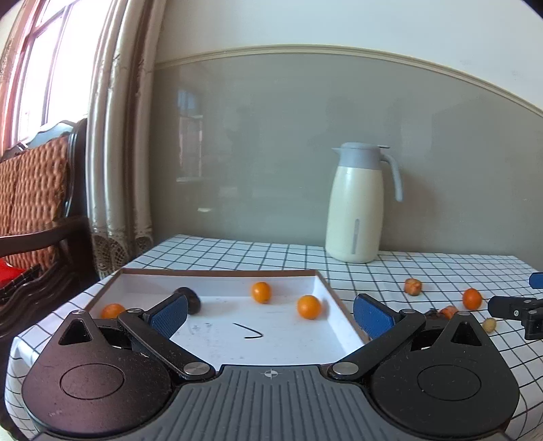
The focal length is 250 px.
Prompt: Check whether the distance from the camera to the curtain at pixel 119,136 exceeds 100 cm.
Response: no

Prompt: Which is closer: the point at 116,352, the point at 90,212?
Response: the point at 116,352

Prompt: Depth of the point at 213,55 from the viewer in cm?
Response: 61.3 cm

